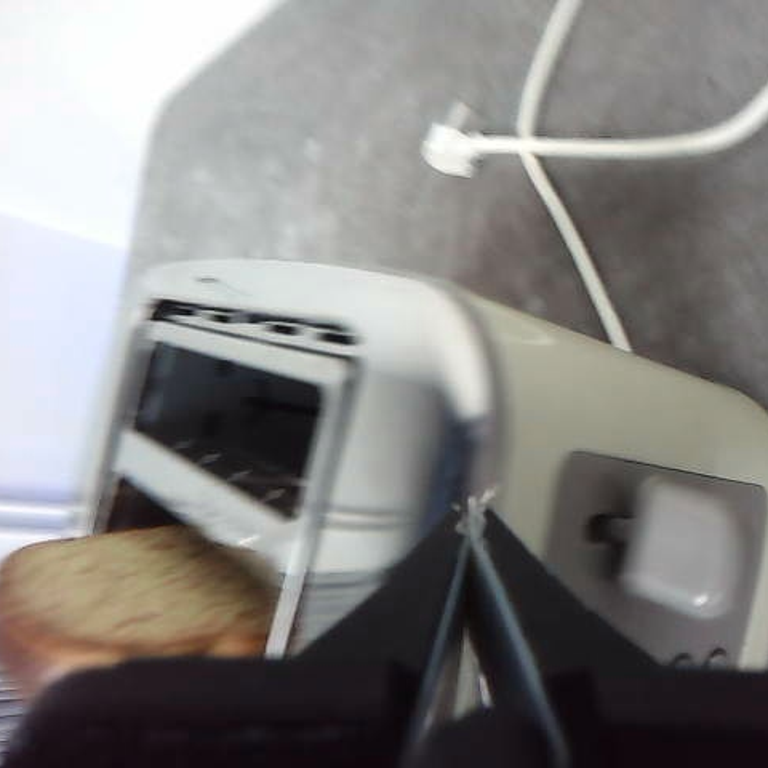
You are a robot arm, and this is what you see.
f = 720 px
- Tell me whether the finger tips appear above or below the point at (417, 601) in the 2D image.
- above
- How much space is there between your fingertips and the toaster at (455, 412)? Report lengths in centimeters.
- around 2.8 cm
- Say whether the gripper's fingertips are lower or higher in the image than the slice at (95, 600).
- higher
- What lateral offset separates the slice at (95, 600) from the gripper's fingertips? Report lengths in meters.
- 0.108 m left
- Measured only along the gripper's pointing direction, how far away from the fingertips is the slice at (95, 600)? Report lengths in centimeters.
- around 5.2 cm
